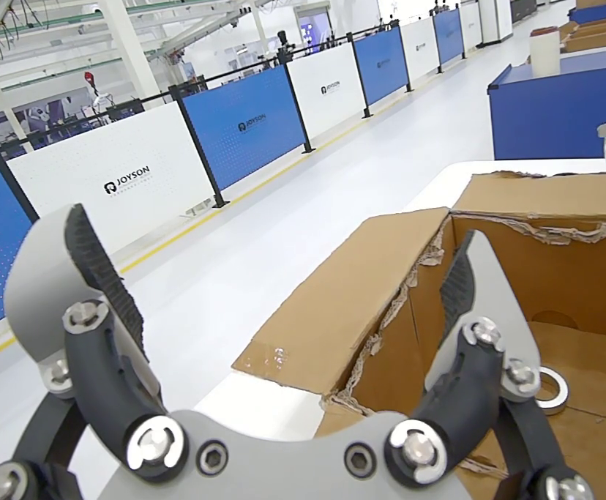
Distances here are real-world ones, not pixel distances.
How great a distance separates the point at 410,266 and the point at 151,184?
2867mm

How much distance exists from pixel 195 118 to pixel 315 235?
62.32 inches

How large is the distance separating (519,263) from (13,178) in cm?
287.6

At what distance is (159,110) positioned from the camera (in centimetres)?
272.8

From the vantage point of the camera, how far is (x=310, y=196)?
2908 mm

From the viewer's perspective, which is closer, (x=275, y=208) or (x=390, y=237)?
(x=390, y=237)

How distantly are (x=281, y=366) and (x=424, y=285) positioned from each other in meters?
0.188

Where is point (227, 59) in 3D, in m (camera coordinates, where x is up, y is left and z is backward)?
(4.214, 1.672, -7.314)

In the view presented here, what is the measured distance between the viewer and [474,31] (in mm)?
7989

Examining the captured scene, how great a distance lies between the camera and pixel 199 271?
2.319 metres

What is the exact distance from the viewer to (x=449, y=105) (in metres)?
4.177

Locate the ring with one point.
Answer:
(547, 389)

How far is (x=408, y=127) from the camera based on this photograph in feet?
12.605

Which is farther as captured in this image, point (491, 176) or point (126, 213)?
point (126, 213)

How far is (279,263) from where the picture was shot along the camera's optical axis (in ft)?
7.004

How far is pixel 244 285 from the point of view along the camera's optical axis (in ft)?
6.663

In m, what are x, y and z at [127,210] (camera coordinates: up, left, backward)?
(0.316, 1.426, -2.751)

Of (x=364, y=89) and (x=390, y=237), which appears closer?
(x=390, y=237)
